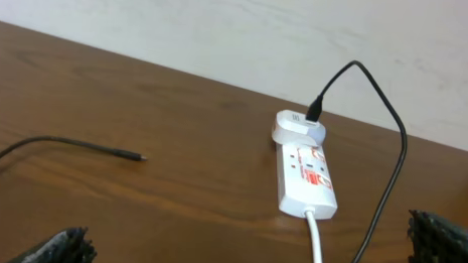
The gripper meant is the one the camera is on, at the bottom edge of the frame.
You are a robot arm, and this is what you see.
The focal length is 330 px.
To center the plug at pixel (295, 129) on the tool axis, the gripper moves 7.1 centimetres right and 10.6 centimetres down.
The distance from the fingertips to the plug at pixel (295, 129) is 34.8 centimetres.
